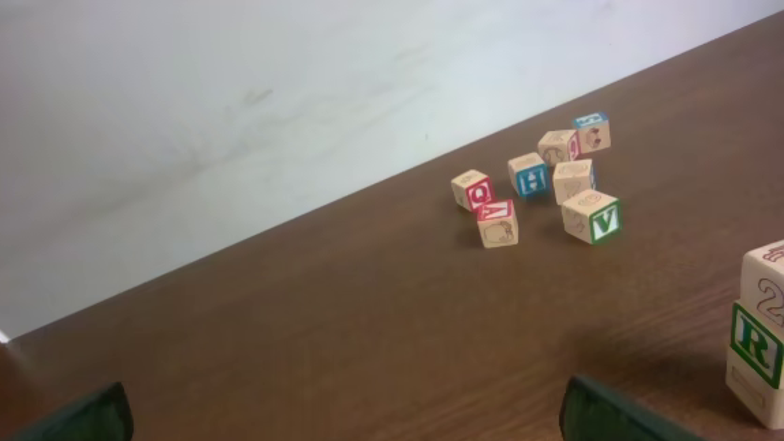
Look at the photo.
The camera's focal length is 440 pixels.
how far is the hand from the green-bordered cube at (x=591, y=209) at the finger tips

Distance is 32.1 cm.

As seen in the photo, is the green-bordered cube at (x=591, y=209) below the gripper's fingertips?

No.

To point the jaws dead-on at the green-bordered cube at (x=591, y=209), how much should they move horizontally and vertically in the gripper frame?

The gripper should go 19.0 cm to the right and 5.4 cm down.

